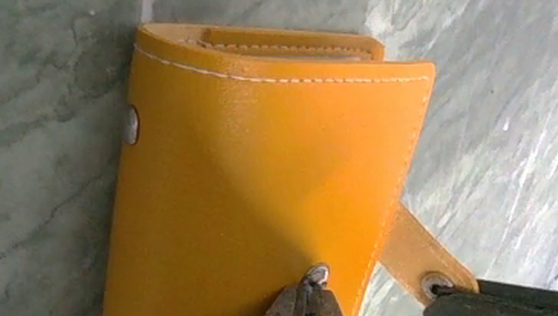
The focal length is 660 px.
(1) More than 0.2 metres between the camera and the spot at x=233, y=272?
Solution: no
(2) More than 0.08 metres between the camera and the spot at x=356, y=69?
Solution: yes
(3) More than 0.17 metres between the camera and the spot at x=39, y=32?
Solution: no
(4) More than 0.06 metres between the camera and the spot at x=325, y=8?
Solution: yes
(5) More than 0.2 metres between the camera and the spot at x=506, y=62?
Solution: yes
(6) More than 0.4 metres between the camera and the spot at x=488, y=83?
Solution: no
